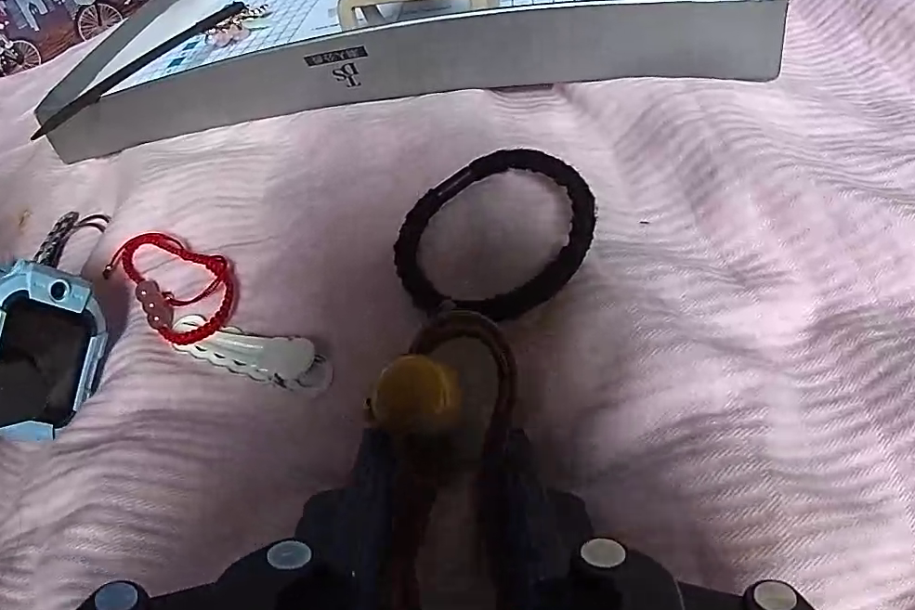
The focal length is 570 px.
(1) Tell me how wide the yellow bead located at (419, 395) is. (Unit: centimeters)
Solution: ~1.7cm
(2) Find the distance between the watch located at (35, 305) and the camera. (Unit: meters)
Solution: ~0.141m
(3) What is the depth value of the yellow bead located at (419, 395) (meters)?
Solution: ~0.111m
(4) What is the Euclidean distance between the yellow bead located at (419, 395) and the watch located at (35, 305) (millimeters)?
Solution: ~124mm
